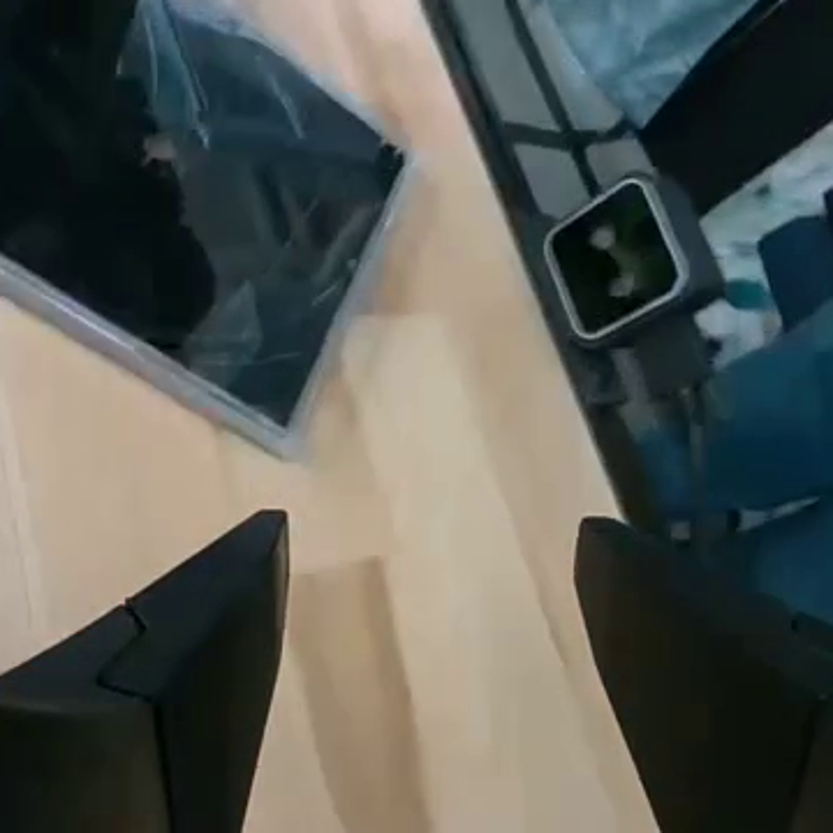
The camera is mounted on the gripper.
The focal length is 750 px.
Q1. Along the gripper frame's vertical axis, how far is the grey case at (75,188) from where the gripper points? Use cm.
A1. Move 4.7 cm up.

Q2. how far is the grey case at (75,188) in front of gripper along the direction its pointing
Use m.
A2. 0.099 m from the fingertips.

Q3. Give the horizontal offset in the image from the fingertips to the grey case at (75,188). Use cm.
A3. About 8.7 cm to the left, I think.

